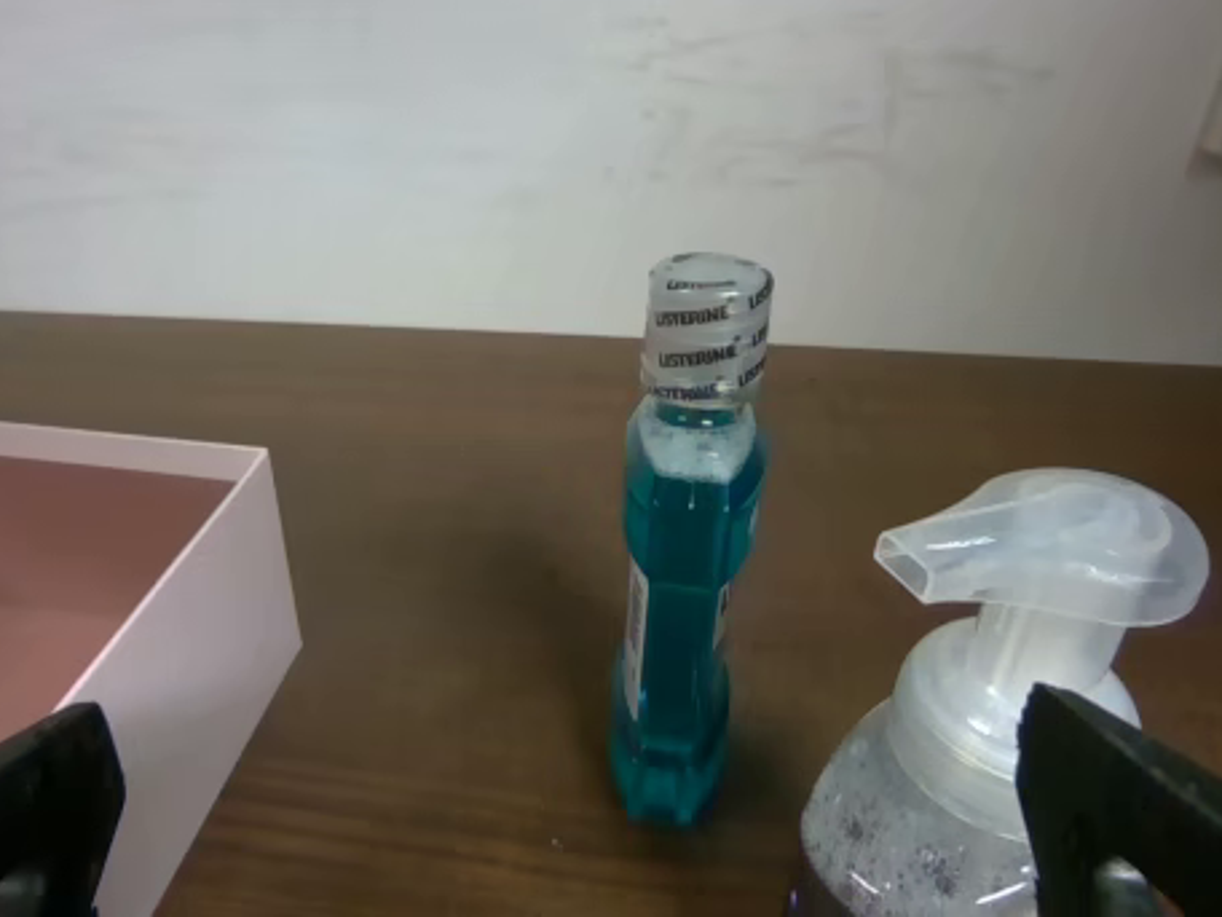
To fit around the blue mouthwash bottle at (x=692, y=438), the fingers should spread 3 cm.
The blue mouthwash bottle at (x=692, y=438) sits 22 cm from the camera.
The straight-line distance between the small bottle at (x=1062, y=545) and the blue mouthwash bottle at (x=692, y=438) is 9 cm.
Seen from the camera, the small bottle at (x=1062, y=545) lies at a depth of 14 cm.
